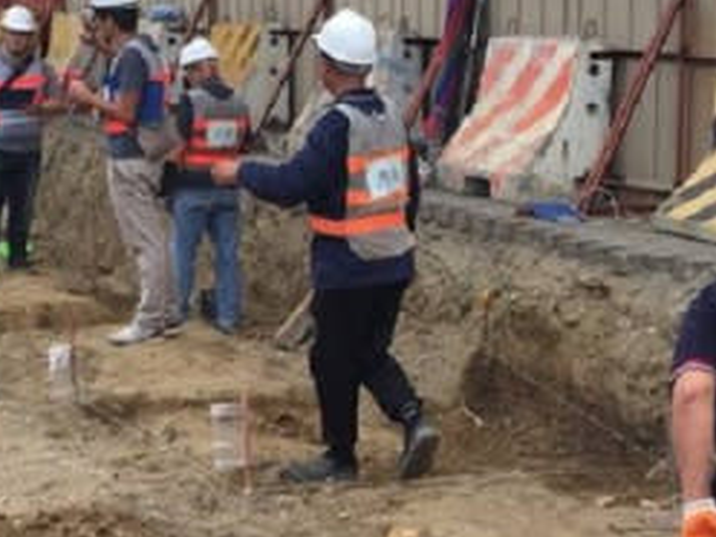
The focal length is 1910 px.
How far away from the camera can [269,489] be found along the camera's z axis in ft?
25.4

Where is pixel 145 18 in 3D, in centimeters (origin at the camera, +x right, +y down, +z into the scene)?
(-184, -215, 1659)

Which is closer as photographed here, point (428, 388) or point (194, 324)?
point (428, 388)

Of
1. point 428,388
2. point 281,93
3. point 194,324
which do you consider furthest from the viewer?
point 281,93

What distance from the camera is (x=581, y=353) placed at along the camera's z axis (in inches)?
346

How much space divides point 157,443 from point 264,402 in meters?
0.93

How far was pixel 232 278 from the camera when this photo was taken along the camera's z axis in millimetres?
10981

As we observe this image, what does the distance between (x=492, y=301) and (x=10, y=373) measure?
2667 millimetres

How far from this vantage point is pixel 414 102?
41.4 feet

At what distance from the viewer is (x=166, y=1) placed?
17848mm

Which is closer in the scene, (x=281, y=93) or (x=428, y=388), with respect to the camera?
(x=428, y=388)

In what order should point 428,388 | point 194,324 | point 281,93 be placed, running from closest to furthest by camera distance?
point 428,388 < point 194,324 < point 281,93

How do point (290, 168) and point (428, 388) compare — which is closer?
point (290, 168)

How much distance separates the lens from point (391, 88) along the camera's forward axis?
1309 centimetres

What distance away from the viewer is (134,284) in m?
13.8

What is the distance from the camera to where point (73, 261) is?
50.2 feet

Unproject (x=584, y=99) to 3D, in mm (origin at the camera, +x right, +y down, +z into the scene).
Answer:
(1286, -958, 11045)

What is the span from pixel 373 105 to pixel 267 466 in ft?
5.45

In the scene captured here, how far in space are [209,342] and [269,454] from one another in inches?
97.0

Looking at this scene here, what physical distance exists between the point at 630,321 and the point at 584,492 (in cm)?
105

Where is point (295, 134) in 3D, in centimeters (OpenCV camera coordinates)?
(-44, -94, 1348)

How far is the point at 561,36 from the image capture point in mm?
11580

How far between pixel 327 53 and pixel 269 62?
781cm
